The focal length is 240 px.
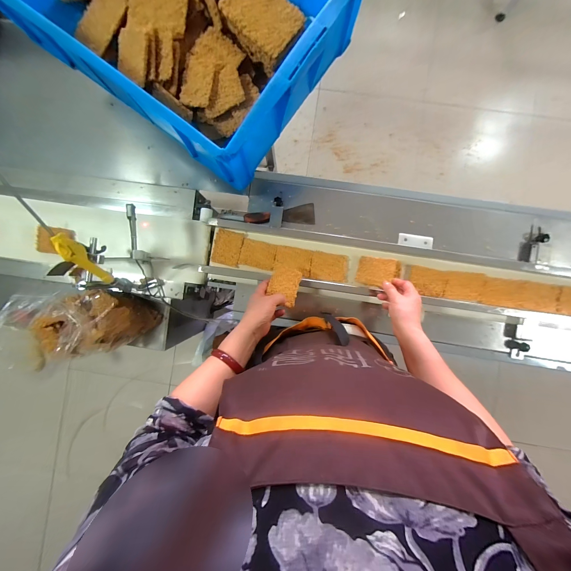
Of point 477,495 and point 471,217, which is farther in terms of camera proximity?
point 471,217

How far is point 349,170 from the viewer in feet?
4.405

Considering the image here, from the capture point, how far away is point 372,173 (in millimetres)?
1318

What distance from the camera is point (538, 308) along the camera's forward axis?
58.1 cm

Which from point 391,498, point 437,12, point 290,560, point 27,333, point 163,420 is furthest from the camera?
point 437,12

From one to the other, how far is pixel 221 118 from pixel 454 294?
66.3cm

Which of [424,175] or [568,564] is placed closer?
[568,564]

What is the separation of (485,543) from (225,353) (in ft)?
1.185

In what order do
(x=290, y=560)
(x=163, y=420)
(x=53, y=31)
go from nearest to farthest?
1. (x=290, y=560)
2. (x=163, y=420)
3. (x=53, y=31)

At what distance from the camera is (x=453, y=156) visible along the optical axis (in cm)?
129.1

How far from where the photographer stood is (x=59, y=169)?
0.725 meters

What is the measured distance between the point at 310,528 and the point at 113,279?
62.2 cm

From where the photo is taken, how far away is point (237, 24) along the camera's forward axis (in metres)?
0.433

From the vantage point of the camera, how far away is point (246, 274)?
2.031 feet

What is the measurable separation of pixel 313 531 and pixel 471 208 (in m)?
0.696

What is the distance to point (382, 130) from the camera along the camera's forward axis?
129.0 cm

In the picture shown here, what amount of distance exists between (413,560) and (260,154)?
576 millimetres

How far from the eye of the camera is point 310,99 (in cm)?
133.0

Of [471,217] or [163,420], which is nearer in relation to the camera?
[163,420]

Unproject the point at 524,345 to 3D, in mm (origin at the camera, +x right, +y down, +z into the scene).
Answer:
(578, 144, 585)

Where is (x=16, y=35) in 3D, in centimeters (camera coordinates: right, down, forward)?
(-69.0, -64.2, 62.0)

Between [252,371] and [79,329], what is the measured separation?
0.510m

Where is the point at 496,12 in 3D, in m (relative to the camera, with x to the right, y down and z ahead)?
(1.081, -1.403, 1.241)
